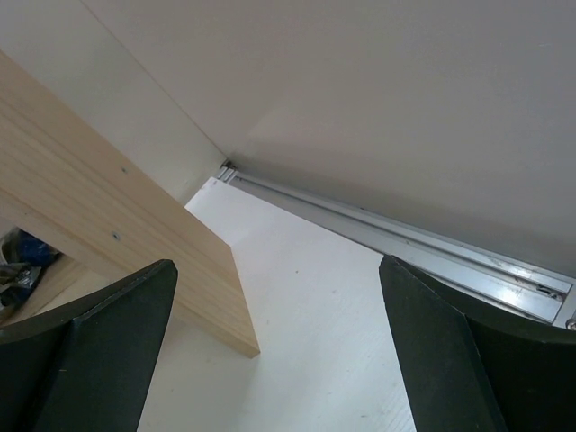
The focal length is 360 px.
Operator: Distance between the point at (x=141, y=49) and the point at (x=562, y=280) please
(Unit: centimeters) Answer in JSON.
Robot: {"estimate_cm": 64.0}
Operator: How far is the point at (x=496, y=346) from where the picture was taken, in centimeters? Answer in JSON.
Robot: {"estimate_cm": 6.4}
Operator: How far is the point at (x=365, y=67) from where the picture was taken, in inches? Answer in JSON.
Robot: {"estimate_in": 11.4}
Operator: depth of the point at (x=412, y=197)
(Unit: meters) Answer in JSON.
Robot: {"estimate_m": 0.401}
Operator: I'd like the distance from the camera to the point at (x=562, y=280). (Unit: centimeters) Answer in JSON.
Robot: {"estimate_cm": 32.6}
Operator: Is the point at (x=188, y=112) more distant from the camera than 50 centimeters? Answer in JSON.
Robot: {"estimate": true}
